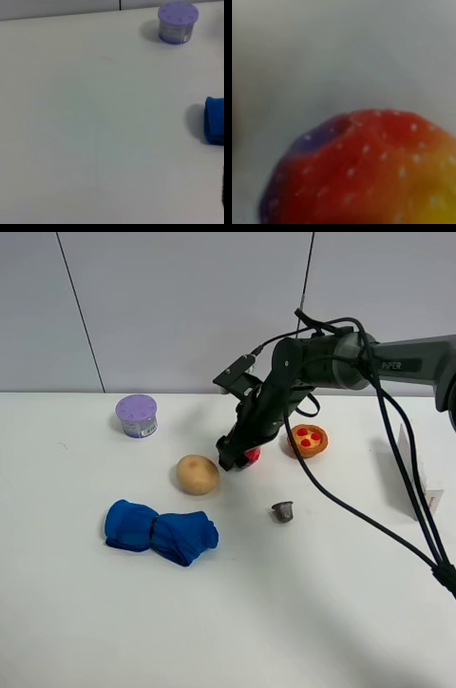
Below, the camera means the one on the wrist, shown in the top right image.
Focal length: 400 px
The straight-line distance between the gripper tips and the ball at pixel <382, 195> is 3.3 cm.
